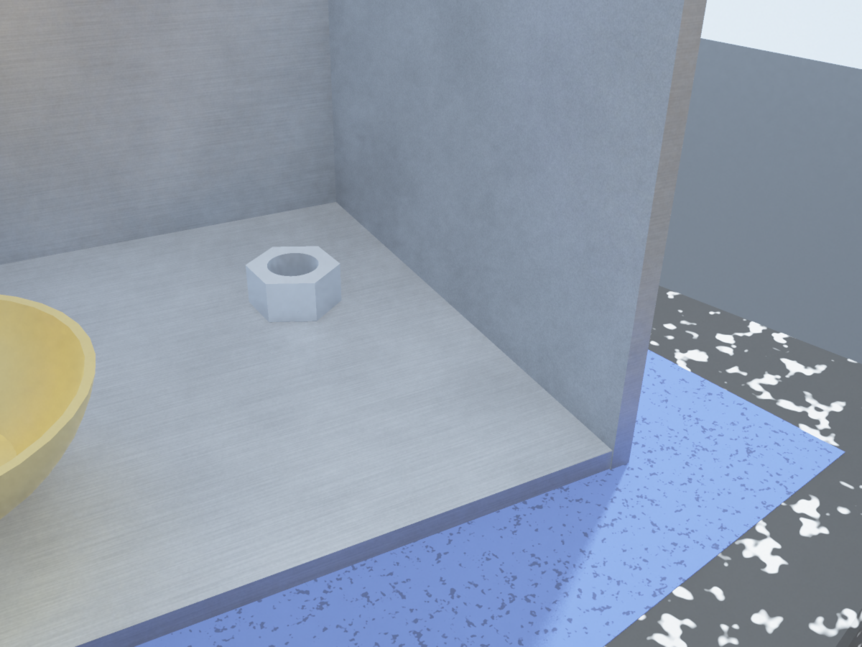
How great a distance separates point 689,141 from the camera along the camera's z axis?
3.37 m

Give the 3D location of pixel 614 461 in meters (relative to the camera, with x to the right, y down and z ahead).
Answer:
(0.058, 0.044, 0.282)

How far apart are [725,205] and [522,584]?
2797 millimetres

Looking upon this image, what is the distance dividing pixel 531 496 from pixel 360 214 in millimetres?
195

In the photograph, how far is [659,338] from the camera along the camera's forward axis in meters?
0.35

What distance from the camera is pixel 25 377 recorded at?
28.0cm

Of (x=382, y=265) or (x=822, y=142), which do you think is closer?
(x=382, y=265)

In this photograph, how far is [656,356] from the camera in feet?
1.12

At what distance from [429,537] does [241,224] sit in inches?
8.54

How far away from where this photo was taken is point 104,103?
371 mm

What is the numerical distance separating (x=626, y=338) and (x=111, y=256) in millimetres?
239

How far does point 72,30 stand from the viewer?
13.87 inches

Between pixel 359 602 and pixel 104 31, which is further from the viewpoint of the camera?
pixel 104 31

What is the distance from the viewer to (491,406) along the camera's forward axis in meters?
0.30

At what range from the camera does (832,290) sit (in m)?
2.36

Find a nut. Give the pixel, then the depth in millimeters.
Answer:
(294, 290), 337 millimeters

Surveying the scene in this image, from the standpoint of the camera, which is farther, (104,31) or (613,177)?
(104,31)

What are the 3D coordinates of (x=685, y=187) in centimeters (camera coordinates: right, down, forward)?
(85.3, -45.3, 296.4)
